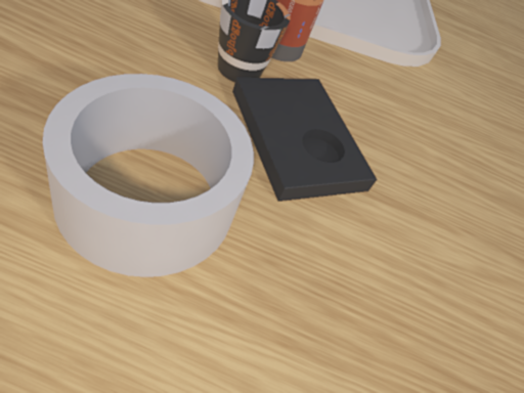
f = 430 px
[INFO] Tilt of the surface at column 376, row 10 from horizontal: 0°
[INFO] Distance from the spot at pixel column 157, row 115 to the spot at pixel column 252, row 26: 9.5 cm
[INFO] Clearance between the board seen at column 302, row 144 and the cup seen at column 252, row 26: 0.6 cm
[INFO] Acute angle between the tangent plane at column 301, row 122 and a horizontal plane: 0°
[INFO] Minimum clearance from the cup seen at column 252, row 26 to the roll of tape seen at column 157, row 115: 7.4 cm
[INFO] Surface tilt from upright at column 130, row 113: 0°
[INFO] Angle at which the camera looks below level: 49°
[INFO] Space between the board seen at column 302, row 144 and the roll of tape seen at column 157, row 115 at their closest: 2.9 cm
